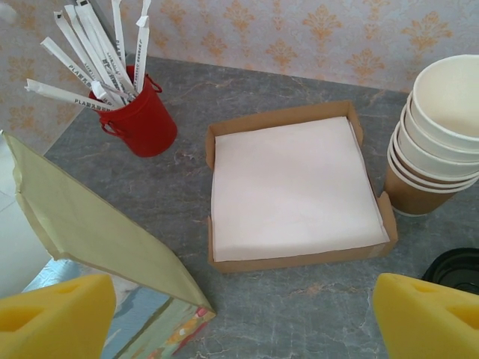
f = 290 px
To get the white napkin @ column 292, row 194 to the black lid @ column 454, row 269, which way does it have to go in the frame: down or up?

down

Is the gripper located right or left of the white napkin @ column 292, row 194 in the camera view?

left

To bring the white napkin @ column 292, row 194 to the black lid @ column 454, row 269, should the robot move it toward the left or the right side of the image?

right

